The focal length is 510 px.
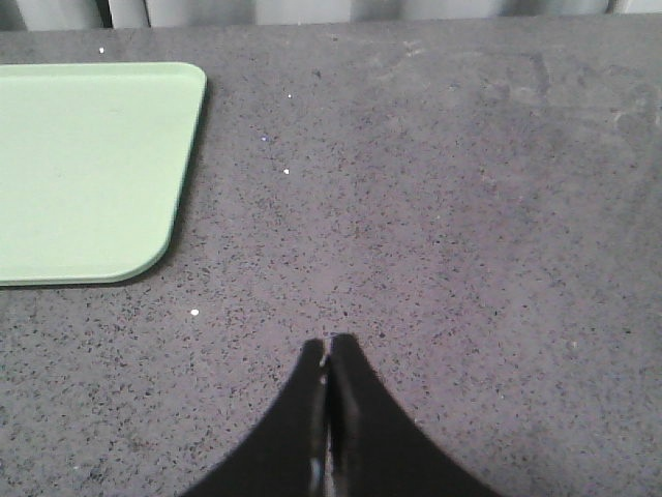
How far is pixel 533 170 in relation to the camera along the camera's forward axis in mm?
406

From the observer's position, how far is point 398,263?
344mm

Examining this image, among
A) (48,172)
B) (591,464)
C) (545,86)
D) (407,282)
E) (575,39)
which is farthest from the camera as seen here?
(575,39)

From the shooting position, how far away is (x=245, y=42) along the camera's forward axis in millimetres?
549

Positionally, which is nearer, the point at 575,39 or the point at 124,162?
the point at 124,162

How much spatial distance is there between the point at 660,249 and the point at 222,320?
29.7 centimetres

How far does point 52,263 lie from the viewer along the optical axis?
34.4cm

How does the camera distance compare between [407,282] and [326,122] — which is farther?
[326,122]

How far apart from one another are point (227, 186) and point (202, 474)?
0.691 ft

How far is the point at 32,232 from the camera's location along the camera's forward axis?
0.362 meters

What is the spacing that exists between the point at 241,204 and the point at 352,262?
0.099 metres

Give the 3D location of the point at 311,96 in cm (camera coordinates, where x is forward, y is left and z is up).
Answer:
(47.9, 1.5, 13.1)

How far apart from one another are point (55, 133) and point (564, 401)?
1.413 feet

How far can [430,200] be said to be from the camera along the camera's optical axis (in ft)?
1.261

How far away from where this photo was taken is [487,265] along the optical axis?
342mm

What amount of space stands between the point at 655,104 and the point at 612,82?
0.044 meters

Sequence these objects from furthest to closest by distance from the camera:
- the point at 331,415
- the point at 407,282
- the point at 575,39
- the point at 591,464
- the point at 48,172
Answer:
the point at 575,39 > the point at 48,172 > the point at 407,282 > the point at 591,464 > the point at 331,415

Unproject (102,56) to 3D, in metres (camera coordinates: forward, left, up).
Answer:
(0.531, 0.232, 0.186)

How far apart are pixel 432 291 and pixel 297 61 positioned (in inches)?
12.03

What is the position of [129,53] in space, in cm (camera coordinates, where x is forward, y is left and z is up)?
(53.5, 20.6, 19.1)

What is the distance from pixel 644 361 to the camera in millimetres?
294

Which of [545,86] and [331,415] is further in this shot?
[545,86]

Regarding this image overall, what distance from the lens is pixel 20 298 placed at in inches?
12.86
